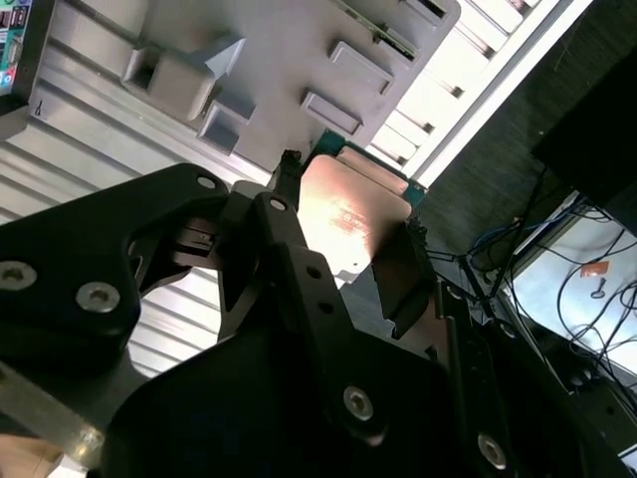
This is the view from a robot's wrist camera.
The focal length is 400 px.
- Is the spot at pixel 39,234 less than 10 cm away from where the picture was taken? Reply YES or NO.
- YES
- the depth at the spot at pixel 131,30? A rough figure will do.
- 33 cm
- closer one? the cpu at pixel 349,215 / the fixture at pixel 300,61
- the cpu
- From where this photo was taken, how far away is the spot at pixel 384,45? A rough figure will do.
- 31 cm
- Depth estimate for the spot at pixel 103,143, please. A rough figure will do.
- 38 cm
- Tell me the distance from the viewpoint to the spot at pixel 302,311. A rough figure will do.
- 7 cm
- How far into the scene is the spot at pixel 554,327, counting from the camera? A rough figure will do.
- 151 cm
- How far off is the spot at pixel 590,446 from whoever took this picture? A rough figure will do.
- 8 cm
